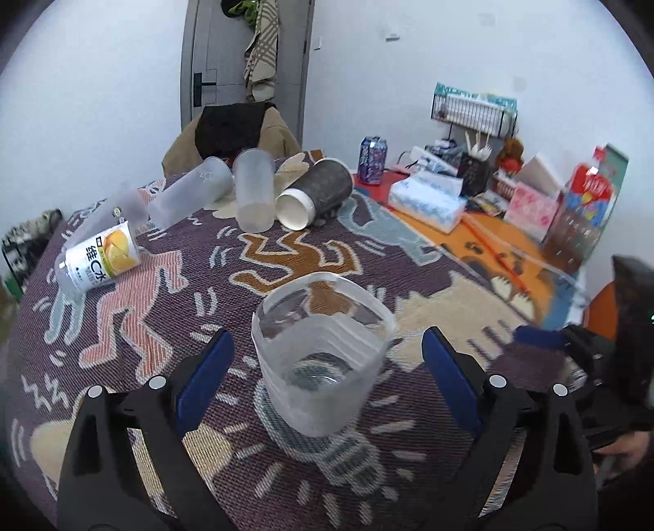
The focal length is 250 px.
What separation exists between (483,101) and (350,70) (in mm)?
928

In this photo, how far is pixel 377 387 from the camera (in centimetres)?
19.4

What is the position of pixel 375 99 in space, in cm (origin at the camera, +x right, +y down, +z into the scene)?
(24.8, -83.9, 108.9)

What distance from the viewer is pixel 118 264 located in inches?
9.34

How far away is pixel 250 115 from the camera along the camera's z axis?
2.743 ft

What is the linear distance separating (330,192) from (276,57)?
1.54 meters

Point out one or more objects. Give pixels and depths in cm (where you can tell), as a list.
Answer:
- dark paper cup [319,192]: 36.6 cm
- labelled cup [98,257]
- clear frosted plastic cup [323,351]

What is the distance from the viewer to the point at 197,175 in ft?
1.25

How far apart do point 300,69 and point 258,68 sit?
15.70 inches

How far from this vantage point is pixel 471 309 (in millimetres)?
273

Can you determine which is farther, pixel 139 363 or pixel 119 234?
pixel 119 234

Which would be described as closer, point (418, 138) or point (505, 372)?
point (505, 372)

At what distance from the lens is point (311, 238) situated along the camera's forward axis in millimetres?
369

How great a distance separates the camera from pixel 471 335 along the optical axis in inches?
9.55

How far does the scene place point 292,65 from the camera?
1.39 m

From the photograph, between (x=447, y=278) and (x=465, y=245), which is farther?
(x=465, y=245)

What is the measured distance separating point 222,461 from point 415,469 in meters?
0.14

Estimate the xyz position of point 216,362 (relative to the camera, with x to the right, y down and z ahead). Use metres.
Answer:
(-0.045, 0.041, 0.089)
